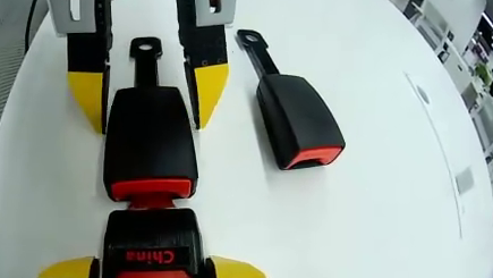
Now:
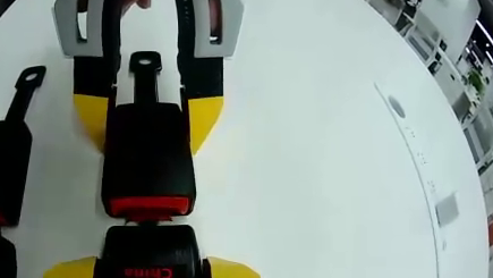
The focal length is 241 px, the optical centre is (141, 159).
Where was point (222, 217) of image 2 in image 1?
[340, 180]
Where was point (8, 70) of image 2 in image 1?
hidden
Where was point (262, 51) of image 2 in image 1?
[328, 47]
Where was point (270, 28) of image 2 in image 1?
[326, 26]
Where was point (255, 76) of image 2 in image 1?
[331, 69]
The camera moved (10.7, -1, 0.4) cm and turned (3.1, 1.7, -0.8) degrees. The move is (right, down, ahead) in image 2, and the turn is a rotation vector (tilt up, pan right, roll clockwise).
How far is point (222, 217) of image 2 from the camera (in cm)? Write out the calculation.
Match in image 1: (340, 180)
Lens distortion: too large to triangulate
Depth ≈ 14.6 cm
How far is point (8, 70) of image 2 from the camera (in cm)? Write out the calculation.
Match in image 1: hidden, so can't triangulate
Depth ≈ 22.5 cm
